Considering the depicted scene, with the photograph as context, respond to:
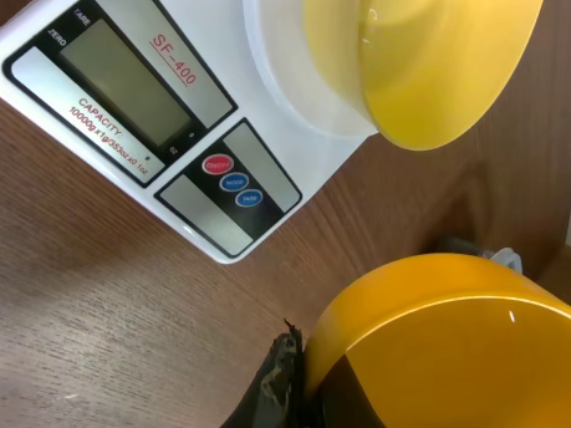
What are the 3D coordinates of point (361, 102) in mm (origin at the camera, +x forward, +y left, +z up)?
(145, -28, 40)

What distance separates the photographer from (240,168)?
20.5 cm

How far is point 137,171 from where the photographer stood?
0.18 m

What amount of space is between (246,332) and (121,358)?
0.09m

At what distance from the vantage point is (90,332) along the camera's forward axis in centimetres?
22.1

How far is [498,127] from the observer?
39.6 centimetres

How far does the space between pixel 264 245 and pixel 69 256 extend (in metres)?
0.12

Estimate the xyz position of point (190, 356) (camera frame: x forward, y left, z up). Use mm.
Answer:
(276, 63, -96)

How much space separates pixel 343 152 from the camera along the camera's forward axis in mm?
240

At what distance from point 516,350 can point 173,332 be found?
0.21 meters

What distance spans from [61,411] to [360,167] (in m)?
0.24

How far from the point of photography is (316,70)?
17.9 centimetres

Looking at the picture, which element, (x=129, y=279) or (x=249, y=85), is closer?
(x=249, y=85)

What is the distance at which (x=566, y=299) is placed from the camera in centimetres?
78.3

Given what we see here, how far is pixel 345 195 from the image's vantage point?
297 millimetres

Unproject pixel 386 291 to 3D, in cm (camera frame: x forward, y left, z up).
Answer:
(8.3, -2.1, -1.6)

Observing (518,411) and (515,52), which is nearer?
(518,411)

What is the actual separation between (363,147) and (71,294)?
0.655ft

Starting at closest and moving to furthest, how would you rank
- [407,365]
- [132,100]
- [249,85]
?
[407,365] → [132,100] → [249,85]

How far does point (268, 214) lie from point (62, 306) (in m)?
0.11

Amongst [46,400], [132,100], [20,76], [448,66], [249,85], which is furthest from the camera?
[46,400]

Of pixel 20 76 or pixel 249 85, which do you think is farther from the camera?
pixel 249 85

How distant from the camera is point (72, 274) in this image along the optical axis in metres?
0.20
